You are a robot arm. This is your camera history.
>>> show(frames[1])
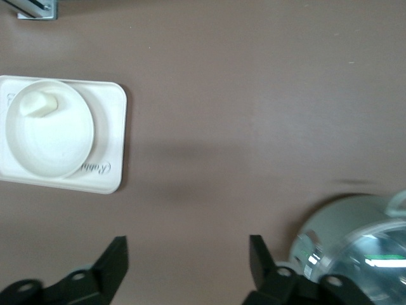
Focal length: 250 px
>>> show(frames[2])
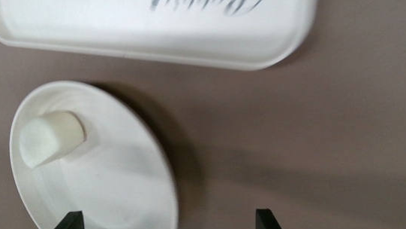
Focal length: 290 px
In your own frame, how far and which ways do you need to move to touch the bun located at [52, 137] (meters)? 0.107m to the left, 0.024m up, 0.092m forward
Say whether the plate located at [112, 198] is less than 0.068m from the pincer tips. nope
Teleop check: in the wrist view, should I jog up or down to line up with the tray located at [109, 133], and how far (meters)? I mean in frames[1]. 0.061m up
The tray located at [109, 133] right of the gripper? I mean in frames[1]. nope
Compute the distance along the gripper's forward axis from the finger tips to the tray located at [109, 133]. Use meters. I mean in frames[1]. about 0.337m
